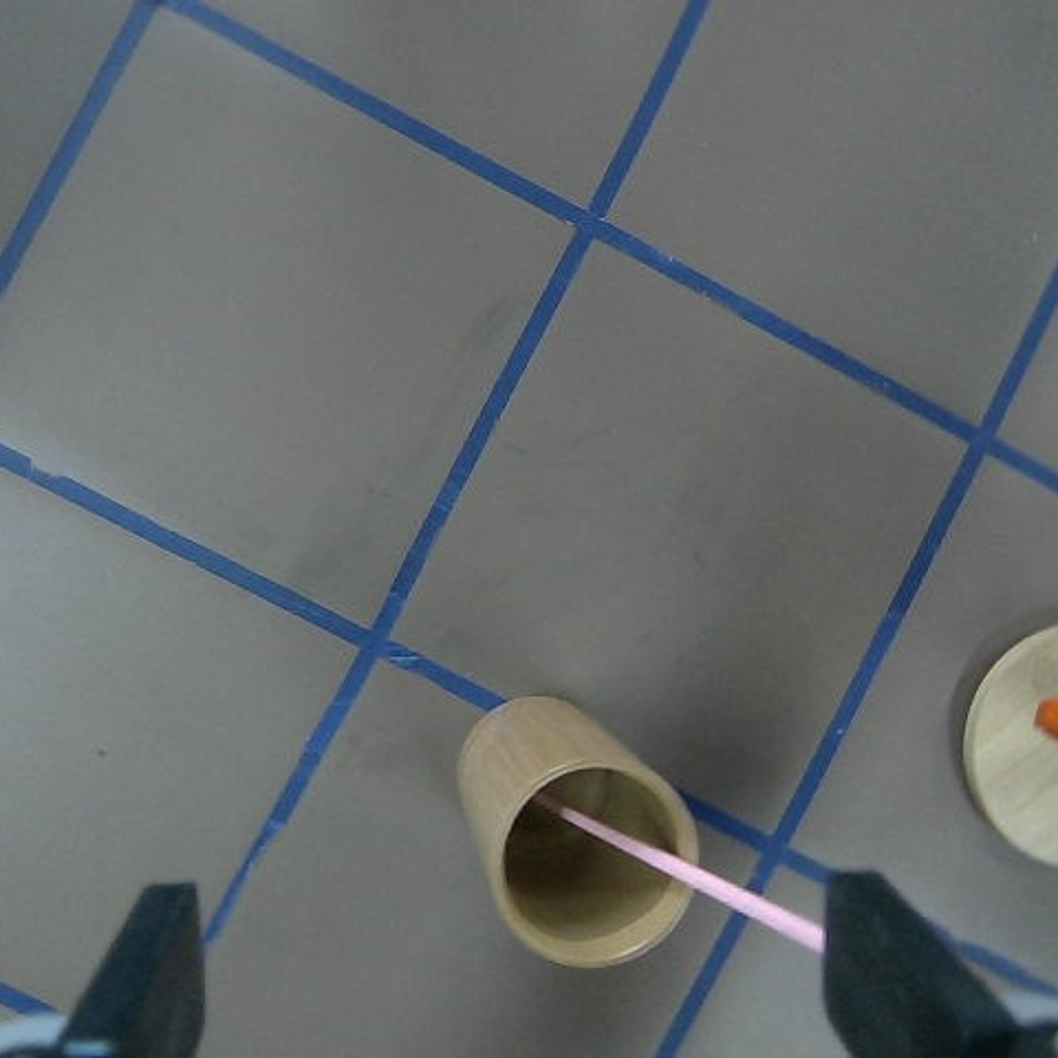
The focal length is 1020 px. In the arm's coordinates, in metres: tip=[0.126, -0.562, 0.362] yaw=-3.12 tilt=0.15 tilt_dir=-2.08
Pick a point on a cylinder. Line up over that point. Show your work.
Cylinder: pixel (574, 898)
Going straight down, the gripper lands at: (405, 667)
Error right in the image ≈ 0.070 m
Error up in the image ≈ -0.095 m
Image right, in the arm's axes = (cos(yaw), sin(yaw)) = (cos(-3.12), sin(-3.12)) = (-1.000, -0.022)
Image up, in the arm's axes = (-sin(yaw), cos(yaw)) = (0.022, -1.000)
Move = error right × image right + error up × image up = 0.070 × (-1.000, -0.022) + (-0.095) × (0.022, -1.000) = (-0.072, 0.093) m
New position = tip + move = (0.126, -0.562) + (-0.072, 0.093) = (0.054, -0.469) m
Length of the move = √((-0.072)² + 0.093²) = 0.118 m
Lined up before moving (within 0.02 m)? 0.118 ≥ 0.02, so no
